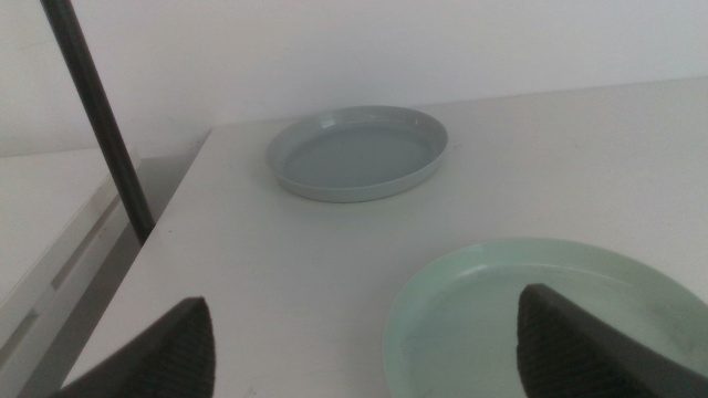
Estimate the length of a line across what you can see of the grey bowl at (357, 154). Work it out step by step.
Actual size ≈ 18.5 cm
Edges: (267, 154), (441, 154)
Size in the image = 441 − 267 = 174 px
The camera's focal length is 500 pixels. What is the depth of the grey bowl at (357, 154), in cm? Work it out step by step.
Depth = focal length × actual size ÷ size in the image = 500 × 18.5 ÷ 174 = 53.2 cm
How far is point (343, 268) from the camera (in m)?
0.377
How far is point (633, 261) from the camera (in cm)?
31.9
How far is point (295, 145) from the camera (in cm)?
57.1
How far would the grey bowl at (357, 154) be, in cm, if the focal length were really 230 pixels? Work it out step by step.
Depth = focal length × actual size ÷ size in the image = 230 × 18.5 ÷ 174 = 24.5 cm
